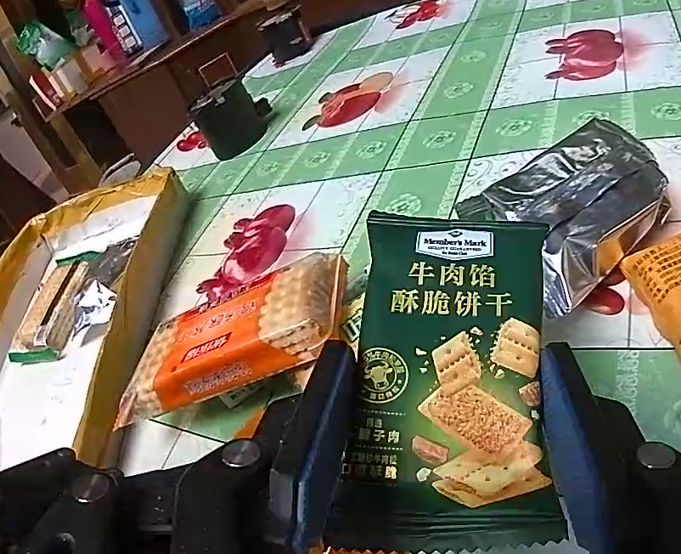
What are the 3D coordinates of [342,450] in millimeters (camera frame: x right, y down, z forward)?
(-1, 36, 106)

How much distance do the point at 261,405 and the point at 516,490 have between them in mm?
161

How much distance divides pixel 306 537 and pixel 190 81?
63.47 inches

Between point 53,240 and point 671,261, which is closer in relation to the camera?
point 671,261

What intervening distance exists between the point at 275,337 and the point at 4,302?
34.9 cm

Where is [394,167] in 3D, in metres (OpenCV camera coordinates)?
(0.035, -0.071, 0.334)

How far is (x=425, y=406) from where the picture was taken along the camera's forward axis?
0.382 ft

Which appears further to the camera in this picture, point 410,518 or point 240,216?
point 240,216

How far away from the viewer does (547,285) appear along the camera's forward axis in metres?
0.179

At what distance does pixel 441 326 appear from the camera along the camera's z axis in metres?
0.126

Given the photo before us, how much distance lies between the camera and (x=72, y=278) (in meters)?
0.395

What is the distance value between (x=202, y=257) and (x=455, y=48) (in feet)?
0.940

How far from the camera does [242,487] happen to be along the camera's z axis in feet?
0.254

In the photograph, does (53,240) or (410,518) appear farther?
(53,240)

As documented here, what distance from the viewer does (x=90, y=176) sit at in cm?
214.6

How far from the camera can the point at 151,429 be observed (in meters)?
0.268

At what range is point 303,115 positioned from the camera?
471 mm

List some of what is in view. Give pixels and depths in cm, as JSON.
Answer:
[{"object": "yellow box", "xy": [144, 278], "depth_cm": 34.1}, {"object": "green packet", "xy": [453, 378], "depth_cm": 11.8}, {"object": "silver bag", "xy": [588, 211], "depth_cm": 18.4}]
